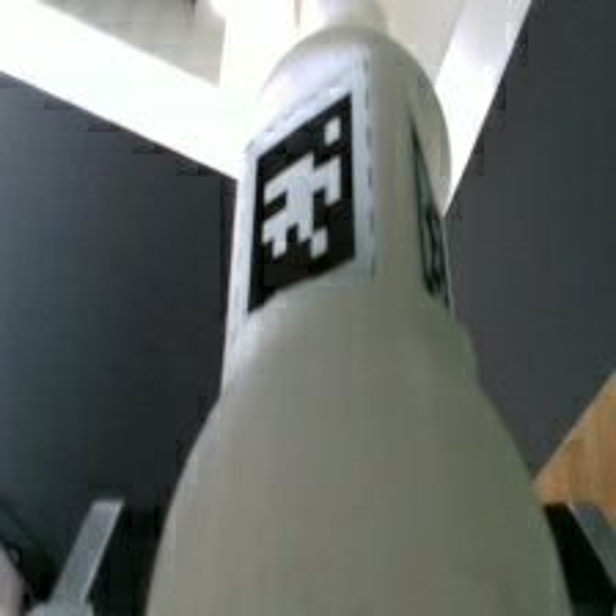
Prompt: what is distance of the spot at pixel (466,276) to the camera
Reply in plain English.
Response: The range from the camera to the spot at pixel (466,276) is 232 millimetres.

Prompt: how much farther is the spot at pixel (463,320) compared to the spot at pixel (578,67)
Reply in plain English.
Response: With the spot at pixel (578,67) set to zero depth, the spot at pixel (463,320) sits at 63 millimetres.

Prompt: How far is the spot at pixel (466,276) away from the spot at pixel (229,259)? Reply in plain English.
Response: The straight-line distance between the spot at pixel (466,276) and the spot at pixel (229,259) is 126 millimetres.

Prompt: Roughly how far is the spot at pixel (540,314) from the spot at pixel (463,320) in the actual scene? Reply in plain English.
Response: Going straight from the spot at pixel (540,314) to the spot at pixel (463,320) covers 42 millimetres.

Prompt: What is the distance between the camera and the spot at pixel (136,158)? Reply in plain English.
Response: Measured from the camera, the spot at pixel (136,158) is 205 millimetres away.

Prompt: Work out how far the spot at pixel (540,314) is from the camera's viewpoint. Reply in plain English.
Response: The z-distance from the camera to the spot at pixel (540,314) is 243 millimetres.

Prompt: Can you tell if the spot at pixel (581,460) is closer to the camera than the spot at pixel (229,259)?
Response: no

